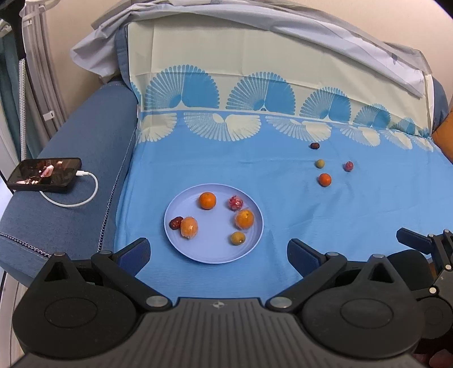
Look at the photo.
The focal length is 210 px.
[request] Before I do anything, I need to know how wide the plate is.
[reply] 201 mm
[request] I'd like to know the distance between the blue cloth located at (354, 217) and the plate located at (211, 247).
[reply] 363 mm
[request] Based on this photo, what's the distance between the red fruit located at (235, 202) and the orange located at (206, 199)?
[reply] 61 mm
